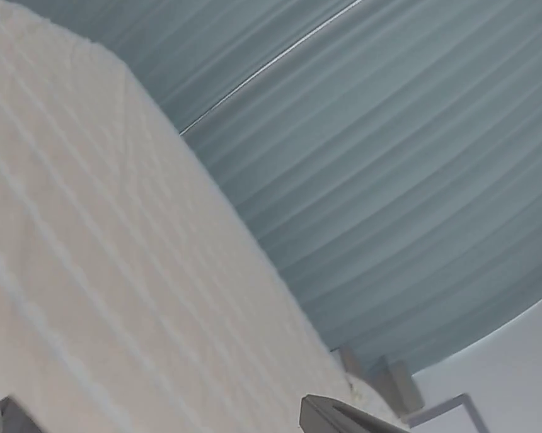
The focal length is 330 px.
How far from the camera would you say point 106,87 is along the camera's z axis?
703 millimetres

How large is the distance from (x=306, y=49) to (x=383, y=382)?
1.633m

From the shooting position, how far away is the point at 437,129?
145.4cm

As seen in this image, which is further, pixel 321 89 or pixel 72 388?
pixel 321 89

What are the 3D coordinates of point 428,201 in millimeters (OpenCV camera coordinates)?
(722, -73, 1523)

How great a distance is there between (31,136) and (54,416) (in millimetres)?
328

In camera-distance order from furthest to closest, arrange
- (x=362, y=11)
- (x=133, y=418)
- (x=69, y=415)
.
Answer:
(x=362, y=11) > (x=133, y=418) > (x=69, y=415)

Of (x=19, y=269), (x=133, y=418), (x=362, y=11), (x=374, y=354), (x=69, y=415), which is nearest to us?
(x=69, y=415)

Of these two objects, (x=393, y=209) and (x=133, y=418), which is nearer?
(x=133, y=418)

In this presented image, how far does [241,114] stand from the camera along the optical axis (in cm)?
142.2

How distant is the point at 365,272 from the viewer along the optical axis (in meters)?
1.593

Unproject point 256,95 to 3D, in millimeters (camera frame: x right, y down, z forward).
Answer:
(-42, -519, 1406)

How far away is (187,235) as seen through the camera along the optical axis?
613 mm

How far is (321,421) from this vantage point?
0.086 metres

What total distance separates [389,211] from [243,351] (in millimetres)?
1168

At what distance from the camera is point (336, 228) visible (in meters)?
1.540

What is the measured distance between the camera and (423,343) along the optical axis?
5.577ft

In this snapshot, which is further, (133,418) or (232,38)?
(232,38)

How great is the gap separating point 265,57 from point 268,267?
34.67 inches

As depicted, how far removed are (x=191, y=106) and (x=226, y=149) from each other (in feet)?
0.807

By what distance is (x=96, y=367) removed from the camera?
233 mm

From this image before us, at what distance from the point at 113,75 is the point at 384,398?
183.2cm

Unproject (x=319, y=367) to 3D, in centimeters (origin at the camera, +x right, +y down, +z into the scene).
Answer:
(17.2, 46.4, 100.1)
